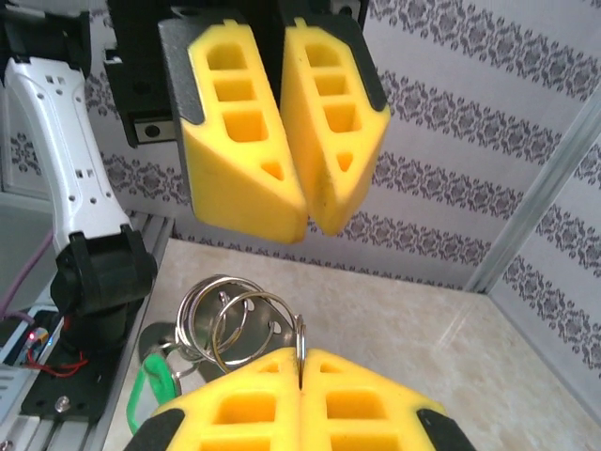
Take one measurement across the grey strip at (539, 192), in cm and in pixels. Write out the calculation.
True span ≈ 5.1 cm
Endpoints: (531, 187), (552, 201)
Span in the image = √((552 − 531)² + (201 − 187)²) = 25 px
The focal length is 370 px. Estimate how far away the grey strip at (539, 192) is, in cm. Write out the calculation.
Depth = focal length × true span / span in the image = 370 × 5.1 / 25 = 75.5 cm
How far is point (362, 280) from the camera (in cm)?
73.8
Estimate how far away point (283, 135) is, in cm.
9.8
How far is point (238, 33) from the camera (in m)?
0.109
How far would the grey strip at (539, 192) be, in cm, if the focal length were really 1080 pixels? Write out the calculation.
Depth = focal length × true span / span in the image = 1080 × 5.1 / 25 = 220.3 cm
